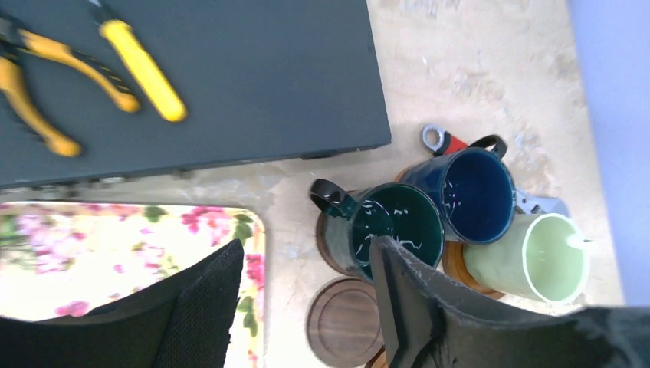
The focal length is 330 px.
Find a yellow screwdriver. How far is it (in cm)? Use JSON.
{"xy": [116, 31], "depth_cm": 24.4}
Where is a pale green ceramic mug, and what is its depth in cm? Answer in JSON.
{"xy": [549, 243], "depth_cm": 35.5}
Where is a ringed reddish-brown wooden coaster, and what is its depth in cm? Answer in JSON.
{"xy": [344, 326], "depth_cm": 33.5}
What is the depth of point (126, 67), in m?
0.253
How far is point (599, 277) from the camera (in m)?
0.473
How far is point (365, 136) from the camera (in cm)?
32.1
